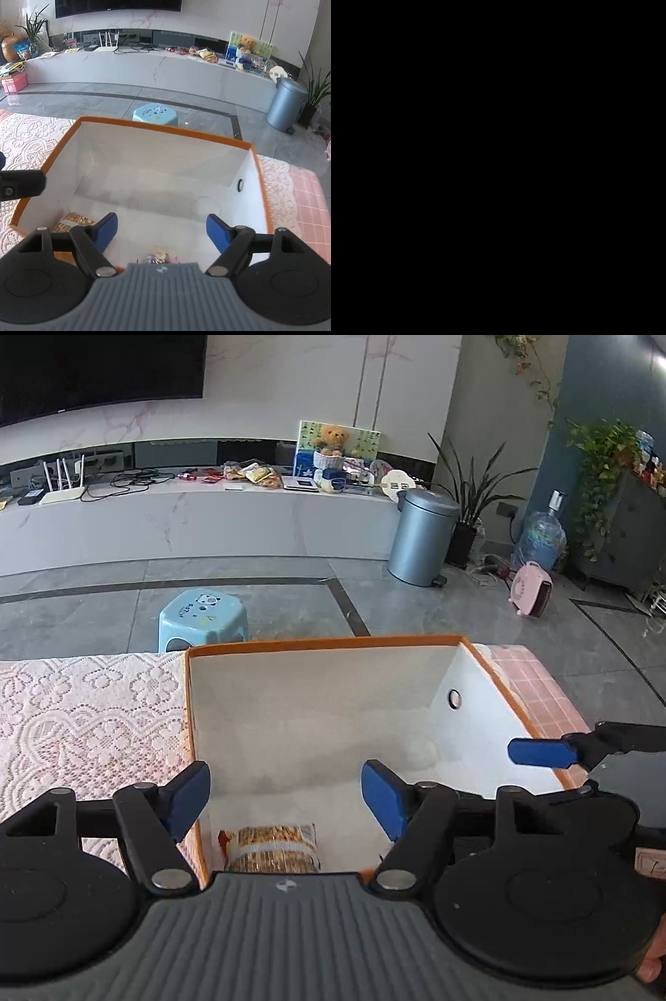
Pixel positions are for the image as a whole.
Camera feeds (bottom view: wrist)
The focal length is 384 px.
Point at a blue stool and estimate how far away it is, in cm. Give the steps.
Pixel: (204, 613)
Opposite edges: (157, 623), (245, 610)
Apparent size = √((245 - 157)² + (623 - 610)²) = 89 px
Actual size ≈ 24.6 cm
Distance from the camera = focal length · actual size / apparent size = 384 · 24.6 / 89 = 106.1 cm
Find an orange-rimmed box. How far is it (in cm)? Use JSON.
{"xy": [320, 646], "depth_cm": 35.6}
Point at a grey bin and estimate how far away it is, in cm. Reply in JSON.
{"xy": [422, 538], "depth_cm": 147.2}
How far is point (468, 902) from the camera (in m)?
0.05
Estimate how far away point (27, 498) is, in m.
1.27
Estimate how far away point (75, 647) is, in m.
1.12
